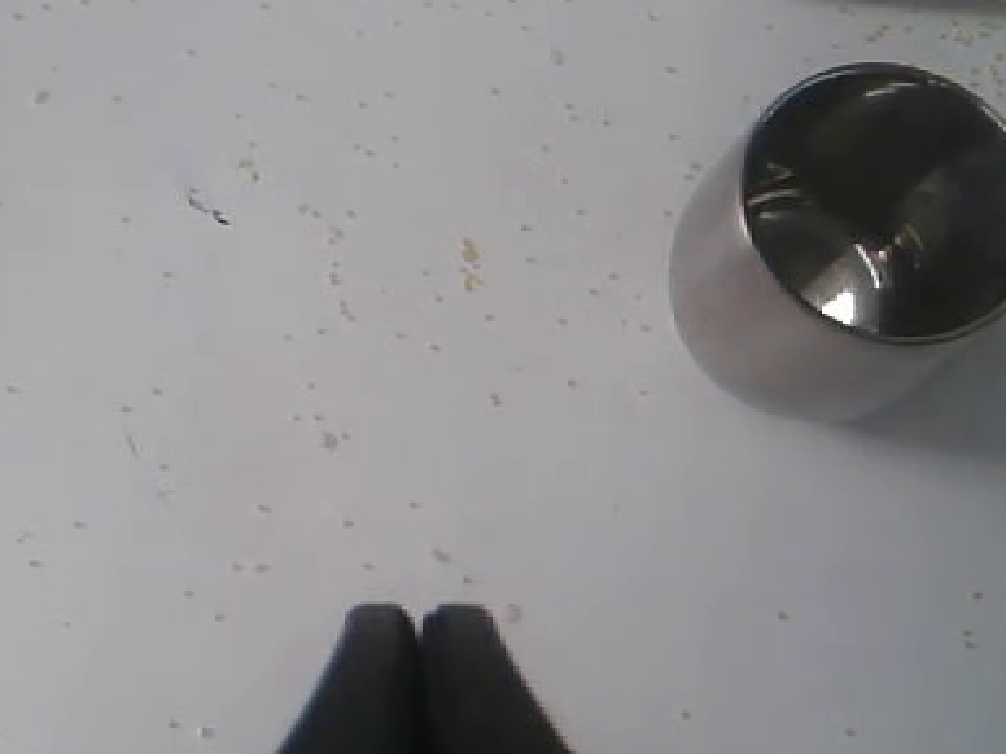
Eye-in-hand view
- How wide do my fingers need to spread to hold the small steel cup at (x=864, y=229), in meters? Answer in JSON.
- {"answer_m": 0.086}
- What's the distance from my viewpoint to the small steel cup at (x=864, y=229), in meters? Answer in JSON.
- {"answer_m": 0.333}
